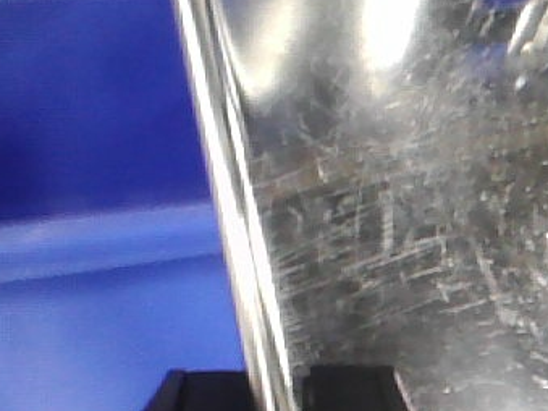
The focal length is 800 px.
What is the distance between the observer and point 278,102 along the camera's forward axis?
18.3 centimetres

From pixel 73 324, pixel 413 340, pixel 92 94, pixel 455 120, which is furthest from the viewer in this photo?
pixel 92 94

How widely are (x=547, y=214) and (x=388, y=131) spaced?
1.69 inches

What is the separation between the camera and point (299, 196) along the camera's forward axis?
0.175 meters

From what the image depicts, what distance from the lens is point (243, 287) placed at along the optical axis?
0.153m

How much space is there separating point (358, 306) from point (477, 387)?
29 millimetres

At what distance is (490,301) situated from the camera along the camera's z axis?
17.6 cm

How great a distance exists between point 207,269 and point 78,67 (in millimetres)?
295

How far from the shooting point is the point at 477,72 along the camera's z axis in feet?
0.675

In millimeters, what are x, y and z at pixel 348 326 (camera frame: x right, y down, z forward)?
(15, 25, 163)

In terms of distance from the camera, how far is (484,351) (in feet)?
0.557

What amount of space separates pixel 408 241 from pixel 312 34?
5.5 cm

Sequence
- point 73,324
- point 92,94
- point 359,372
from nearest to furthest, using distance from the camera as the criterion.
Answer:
point 359,372 < point 73,324 < point 92,94

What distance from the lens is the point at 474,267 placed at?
0.179 metres

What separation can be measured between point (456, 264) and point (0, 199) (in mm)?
516

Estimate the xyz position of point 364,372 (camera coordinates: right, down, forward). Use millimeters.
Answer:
(12, 22, 107)

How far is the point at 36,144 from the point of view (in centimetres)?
61.1

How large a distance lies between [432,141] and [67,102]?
17.93 inches

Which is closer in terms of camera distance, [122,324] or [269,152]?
[269,152]

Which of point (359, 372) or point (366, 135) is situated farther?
point (366, 135)

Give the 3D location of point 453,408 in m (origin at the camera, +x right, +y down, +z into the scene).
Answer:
(0.036, 0.041, 0.162)

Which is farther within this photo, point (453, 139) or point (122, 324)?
point (122, 324)

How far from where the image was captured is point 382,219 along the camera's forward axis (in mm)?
178
